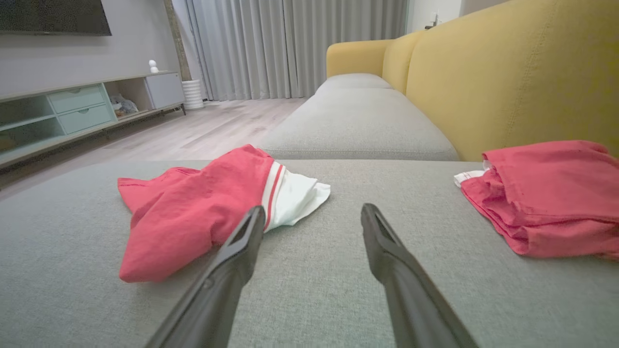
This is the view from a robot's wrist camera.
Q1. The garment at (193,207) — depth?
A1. 222 mm

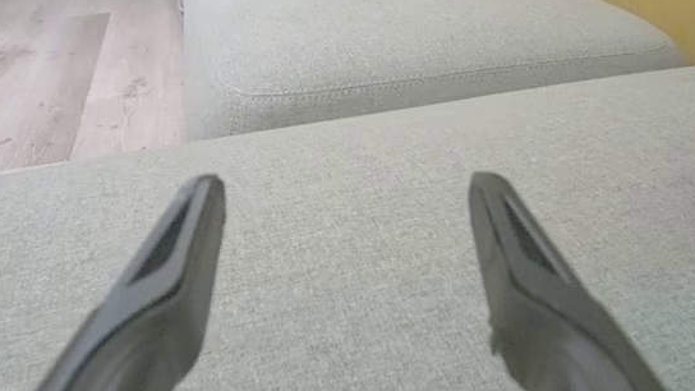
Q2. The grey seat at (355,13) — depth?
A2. 715 mm

